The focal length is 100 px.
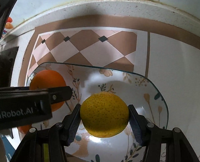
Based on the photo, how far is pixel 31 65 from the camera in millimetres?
209

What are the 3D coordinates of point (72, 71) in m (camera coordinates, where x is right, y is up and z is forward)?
(-0.044, 0.016, 0.148)

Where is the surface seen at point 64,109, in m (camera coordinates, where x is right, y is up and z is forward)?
(-0.064, -0.052, 0.160)

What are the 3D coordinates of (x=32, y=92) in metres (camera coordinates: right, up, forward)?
(-0.058, -0.010, 0.067)

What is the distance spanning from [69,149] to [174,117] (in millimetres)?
193

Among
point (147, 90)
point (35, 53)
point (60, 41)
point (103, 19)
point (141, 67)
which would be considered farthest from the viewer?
point (35, 53)

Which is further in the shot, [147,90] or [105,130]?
[147,90]

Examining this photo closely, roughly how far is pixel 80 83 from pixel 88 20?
138mm

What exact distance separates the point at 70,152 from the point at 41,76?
5.41 inches

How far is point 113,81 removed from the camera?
5.26 inches

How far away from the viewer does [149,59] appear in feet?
0.459

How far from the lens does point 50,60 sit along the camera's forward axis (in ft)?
0.623

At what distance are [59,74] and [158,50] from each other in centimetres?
16.4

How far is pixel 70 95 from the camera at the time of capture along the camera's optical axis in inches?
4.88

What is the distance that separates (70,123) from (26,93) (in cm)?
4.7

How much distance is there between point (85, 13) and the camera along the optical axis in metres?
0.170

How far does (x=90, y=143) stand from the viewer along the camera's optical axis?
0.461 feet

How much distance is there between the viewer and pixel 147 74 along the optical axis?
0.138 metres

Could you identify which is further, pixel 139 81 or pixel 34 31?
pixel 34 31

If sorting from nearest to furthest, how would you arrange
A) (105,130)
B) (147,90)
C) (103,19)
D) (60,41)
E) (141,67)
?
1. (105,130)
2. (147,90)
3. (141,67)
4. (103,19)
5. (60,41)

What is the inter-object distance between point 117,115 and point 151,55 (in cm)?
11.5

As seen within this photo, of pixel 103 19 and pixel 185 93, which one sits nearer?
pixel 185 93

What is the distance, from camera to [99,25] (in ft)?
0.555
